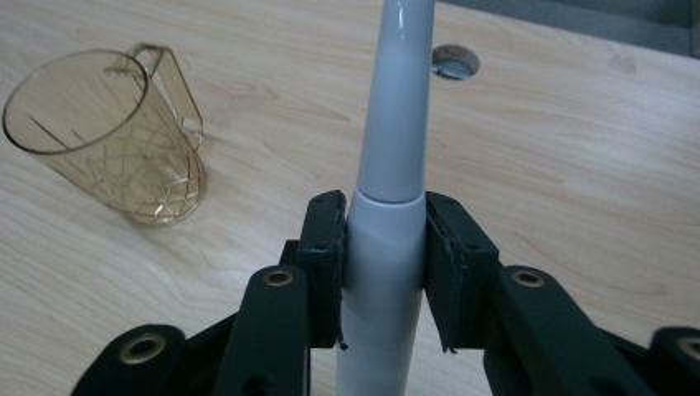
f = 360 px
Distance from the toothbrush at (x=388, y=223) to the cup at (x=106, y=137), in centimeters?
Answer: 17
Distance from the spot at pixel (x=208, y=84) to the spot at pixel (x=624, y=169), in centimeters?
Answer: 36
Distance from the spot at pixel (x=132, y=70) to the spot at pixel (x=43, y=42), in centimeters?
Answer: 25
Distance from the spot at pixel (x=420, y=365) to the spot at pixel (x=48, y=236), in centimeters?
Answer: 28
